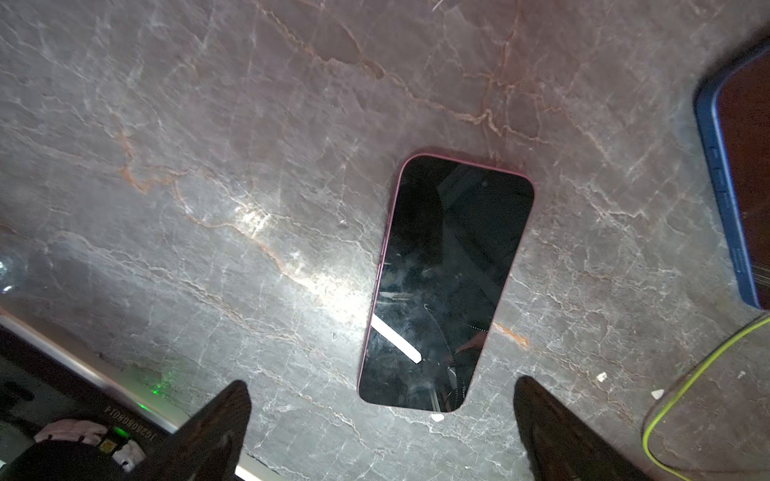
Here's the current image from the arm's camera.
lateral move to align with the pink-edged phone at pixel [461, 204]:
40 millimeters to the right.
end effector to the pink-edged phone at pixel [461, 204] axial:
67 millimeters.
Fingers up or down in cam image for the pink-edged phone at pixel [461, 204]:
Up.
